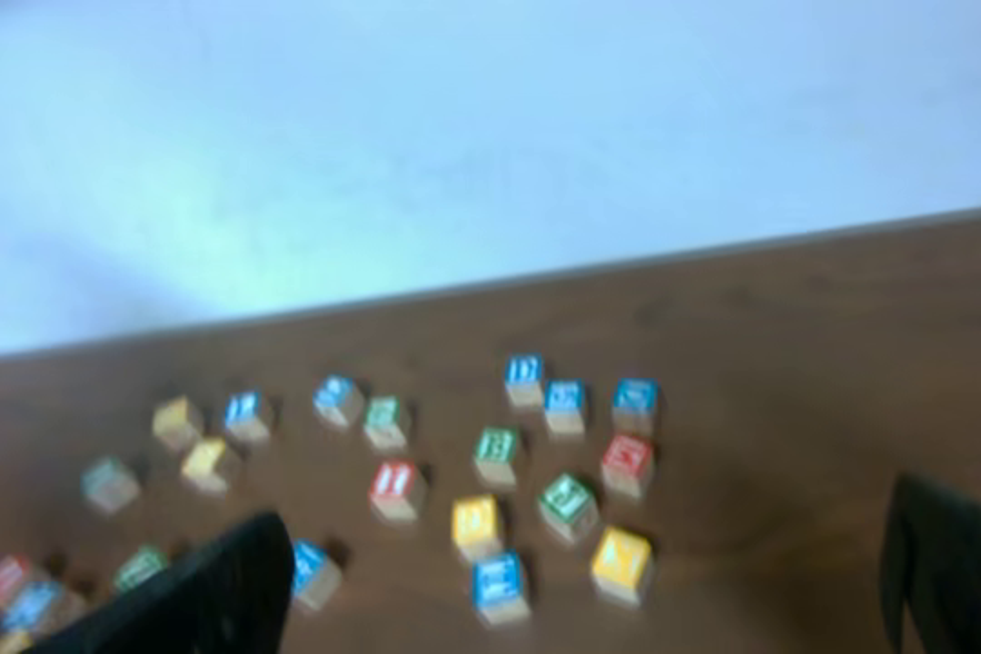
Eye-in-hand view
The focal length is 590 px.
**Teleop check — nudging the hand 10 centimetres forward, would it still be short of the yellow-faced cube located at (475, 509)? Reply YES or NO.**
YES

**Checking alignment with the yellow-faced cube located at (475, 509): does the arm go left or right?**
Left

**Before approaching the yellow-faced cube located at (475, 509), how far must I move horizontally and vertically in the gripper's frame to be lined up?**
Left: 69 millimetres and down: 226 millimetres

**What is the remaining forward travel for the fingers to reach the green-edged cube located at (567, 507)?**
~250 millimetres

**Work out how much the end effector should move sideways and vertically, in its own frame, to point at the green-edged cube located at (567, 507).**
Left: 2 millimetres and down: 216 millimetres

